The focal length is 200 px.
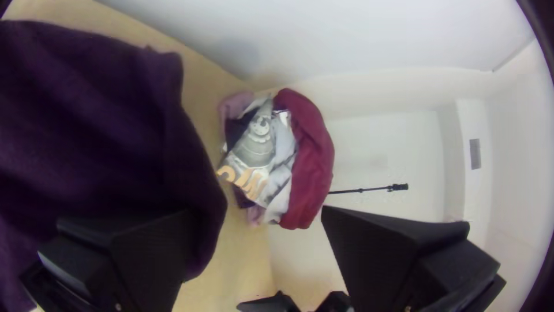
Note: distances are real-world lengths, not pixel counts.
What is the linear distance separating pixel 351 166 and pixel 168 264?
68.52 inches

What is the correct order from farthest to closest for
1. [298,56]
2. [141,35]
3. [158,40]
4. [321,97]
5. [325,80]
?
[321,97], [325,80], [298,56], [158,40], [141,35]

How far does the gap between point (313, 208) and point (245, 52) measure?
484 millimetres

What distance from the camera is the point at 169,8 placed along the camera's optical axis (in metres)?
0.287

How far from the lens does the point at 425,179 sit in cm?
131.4

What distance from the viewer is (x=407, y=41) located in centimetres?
43.1

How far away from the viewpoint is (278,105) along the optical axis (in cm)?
38.7

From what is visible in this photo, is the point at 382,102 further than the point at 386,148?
No

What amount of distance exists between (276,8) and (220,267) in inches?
22.18

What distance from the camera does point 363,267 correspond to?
65mm

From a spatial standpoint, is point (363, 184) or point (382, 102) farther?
point (363, 184)

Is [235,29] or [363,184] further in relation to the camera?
[363,184]

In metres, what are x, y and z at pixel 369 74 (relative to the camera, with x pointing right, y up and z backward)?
(0.478, 0.384, -0.748)

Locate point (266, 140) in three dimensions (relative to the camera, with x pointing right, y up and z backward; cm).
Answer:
(0.6, 3.7, -38.1)

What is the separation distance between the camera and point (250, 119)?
1.337 feet

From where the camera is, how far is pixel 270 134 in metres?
0.388

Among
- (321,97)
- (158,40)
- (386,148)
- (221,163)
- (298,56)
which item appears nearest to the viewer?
(158,40)

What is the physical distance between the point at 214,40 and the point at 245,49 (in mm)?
113

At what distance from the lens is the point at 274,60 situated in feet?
2.032

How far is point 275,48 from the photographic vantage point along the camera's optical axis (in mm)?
538

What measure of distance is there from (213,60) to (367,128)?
1457 millimetres

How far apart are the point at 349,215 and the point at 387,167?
173.4 centimetres

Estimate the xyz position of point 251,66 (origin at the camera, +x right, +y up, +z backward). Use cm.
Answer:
(-3.9, 33.0, -64.6)
